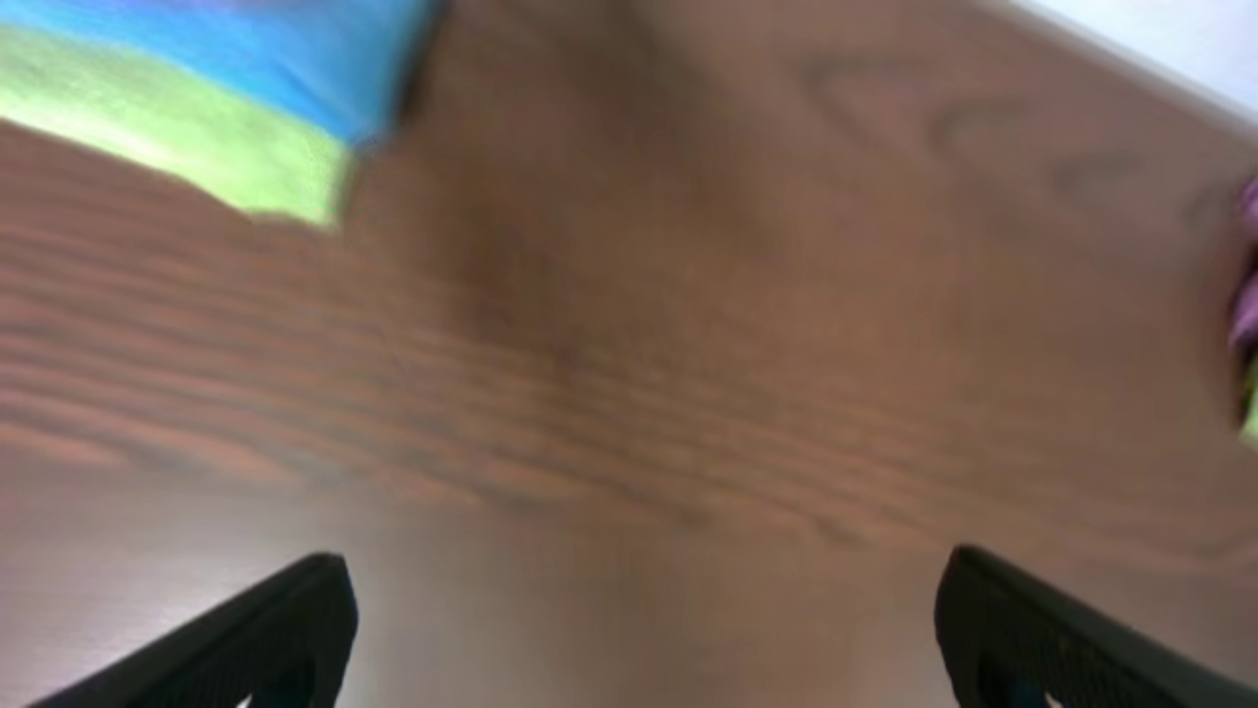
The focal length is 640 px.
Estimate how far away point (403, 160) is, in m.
0.272
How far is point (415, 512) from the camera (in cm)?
26.4
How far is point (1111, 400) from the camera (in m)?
0.415
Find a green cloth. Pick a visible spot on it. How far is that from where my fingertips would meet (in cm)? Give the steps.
Where the fingertips would meet: at (627, 581), depth ~ 9.5 cm
Green cloth: at (103, 97), depth ~ 20.8 cm
Ahead = object depth - fingertip depth = 20.8 - 9.5 = 11.3 cm
Right of the fingertips ~ -17.4 cm
Down from the fingertips ~ -11.9 cm
Total distance = sqrt(ahead**2 + right**2 + down**2) = sqrt(11.3**2 + (-17.4)**2 + (-11.9)**2) = 23.9 cm
